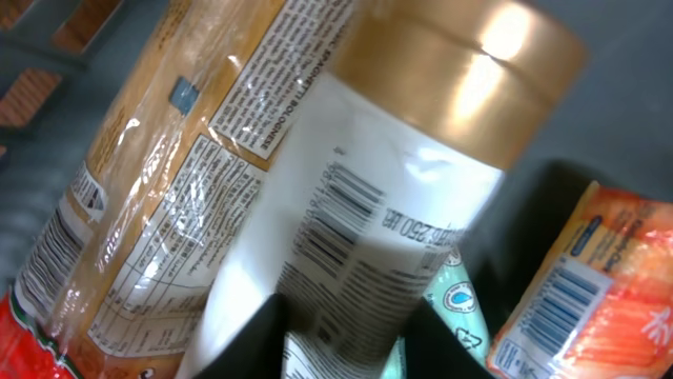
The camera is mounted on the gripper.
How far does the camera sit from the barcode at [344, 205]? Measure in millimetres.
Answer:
Roughly 74 mm
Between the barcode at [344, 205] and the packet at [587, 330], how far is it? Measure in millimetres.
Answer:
Roughly 85 mm
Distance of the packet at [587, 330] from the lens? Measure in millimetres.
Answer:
Roughly 100 mm
